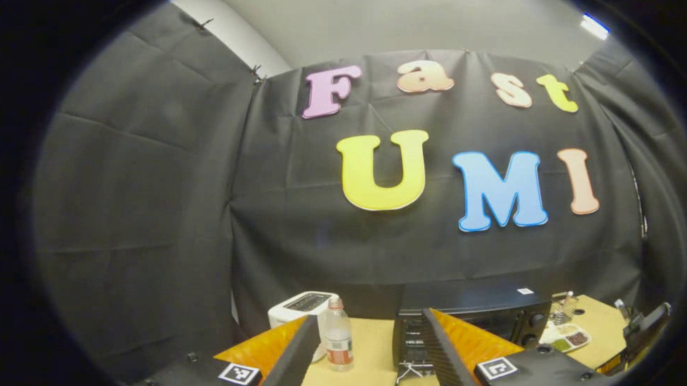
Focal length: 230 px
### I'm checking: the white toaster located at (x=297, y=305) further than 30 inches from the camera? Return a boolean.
false

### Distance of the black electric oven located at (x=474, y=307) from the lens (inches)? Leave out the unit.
14.2

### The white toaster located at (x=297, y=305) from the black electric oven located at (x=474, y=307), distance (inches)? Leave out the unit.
18.1

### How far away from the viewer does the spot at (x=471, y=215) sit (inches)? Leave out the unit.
27.8

